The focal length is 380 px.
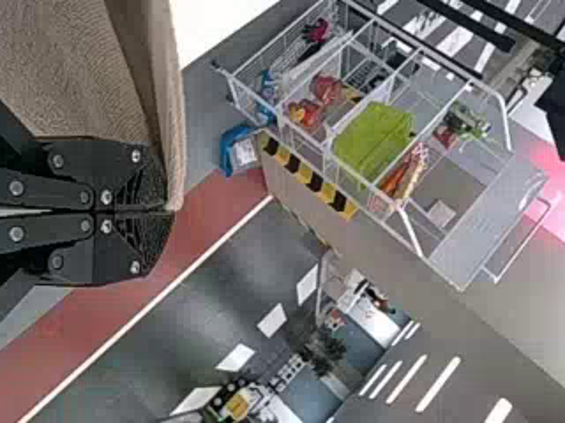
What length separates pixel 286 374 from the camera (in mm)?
13363

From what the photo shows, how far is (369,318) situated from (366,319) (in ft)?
0.456

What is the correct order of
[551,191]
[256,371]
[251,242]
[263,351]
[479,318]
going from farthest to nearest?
[256,371] > [263,351] > [251,242] > [551,191] > [479,318]

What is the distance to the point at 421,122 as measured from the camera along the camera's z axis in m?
2.156

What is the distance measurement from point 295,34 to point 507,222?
54.05 inches

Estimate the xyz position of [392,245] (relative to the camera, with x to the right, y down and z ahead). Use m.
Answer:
(0.621, 0.193, 2.126)

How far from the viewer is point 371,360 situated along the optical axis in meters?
13.035

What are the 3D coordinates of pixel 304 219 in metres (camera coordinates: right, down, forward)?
(0.171, 0.060, 2.928)

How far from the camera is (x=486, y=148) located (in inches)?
79.35

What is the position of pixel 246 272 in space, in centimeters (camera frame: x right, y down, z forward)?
(-38.6, 65.9, 418.3)

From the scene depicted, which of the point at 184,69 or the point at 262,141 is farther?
the point at 262,141

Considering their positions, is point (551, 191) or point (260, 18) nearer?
point (260, 18)

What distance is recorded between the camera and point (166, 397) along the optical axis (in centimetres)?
512.7

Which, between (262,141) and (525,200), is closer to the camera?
(525,200)

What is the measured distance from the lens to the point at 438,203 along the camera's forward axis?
85.98 inches

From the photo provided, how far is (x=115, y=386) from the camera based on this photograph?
3542 mm

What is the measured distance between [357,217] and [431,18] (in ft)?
7.401

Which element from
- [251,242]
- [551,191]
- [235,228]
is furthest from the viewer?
[251,242]

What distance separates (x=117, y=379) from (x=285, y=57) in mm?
3121

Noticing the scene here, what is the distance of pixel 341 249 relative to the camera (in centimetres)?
278.5

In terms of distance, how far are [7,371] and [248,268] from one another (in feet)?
7.653

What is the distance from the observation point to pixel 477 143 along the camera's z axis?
2.075m

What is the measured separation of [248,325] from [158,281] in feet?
11.302
